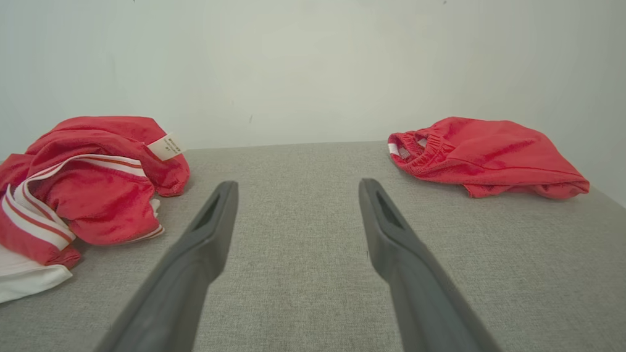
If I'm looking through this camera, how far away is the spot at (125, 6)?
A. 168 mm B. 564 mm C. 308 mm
B
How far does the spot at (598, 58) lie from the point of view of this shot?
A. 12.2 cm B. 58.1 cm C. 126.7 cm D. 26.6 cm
B
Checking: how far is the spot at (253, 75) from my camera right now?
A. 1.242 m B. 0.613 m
B
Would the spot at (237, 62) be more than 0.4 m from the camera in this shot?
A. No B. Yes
B
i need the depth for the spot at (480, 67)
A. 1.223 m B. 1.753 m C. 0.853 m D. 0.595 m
D
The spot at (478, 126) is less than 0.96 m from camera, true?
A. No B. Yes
B
